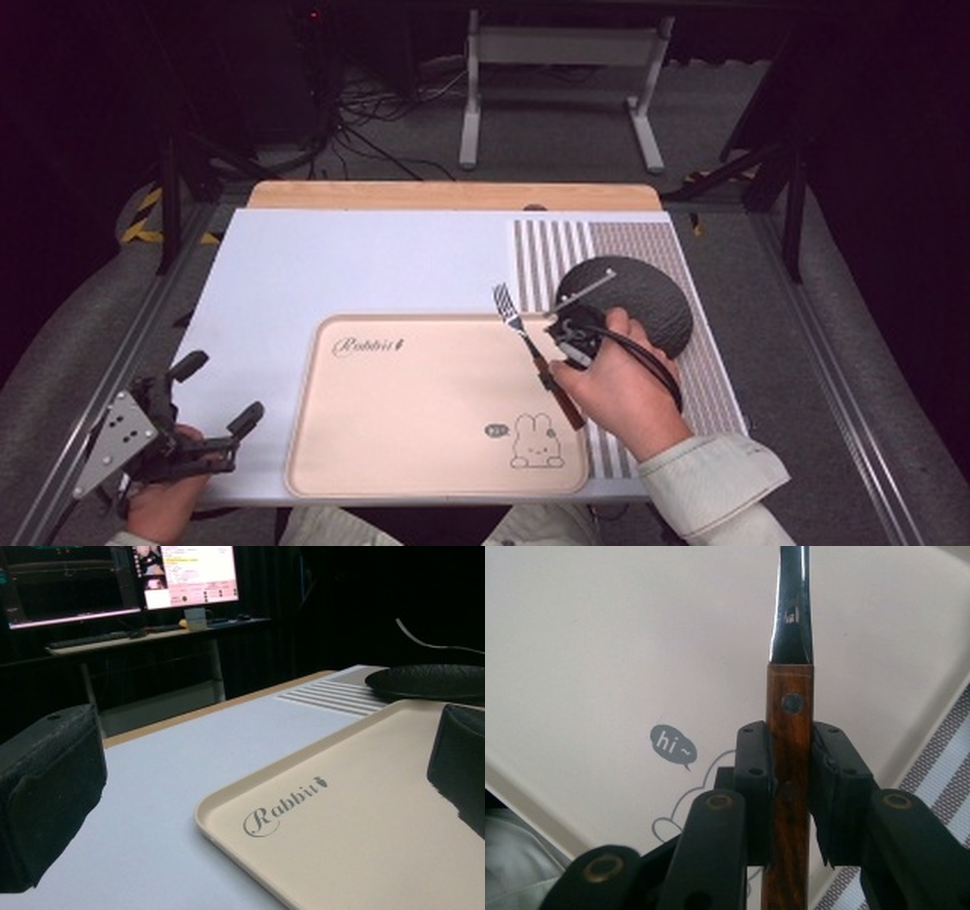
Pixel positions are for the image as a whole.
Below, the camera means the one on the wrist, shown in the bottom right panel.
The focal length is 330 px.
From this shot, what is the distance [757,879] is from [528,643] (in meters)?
0.209

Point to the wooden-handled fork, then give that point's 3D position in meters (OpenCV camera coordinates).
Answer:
[789, 708], at (0.015, -0.005, 0.081)

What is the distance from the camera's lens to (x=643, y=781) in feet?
0.667

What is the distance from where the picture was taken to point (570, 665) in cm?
22.1

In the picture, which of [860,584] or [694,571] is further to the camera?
[694,571]

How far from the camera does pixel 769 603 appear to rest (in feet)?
0.629

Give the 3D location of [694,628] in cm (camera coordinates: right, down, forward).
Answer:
(-1.9, -6.0, 20.2)

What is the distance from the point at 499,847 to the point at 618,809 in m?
0.143

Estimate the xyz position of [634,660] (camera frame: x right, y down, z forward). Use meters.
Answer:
(-0.057, -0.042, 0.210)

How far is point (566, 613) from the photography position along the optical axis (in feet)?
0.737

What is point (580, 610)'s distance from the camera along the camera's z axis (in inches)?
8.75

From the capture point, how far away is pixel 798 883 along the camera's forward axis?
9.2 centimetres

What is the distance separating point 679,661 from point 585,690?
0.210 ft

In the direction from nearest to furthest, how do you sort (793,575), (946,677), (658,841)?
(793,575)
(946,677)
(658,841)

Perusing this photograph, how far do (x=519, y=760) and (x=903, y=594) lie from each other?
25.5 centimetres

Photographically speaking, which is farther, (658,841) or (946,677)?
(658,841)

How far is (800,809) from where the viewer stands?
0.290ft

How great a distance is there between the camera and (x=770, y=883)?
0.093m
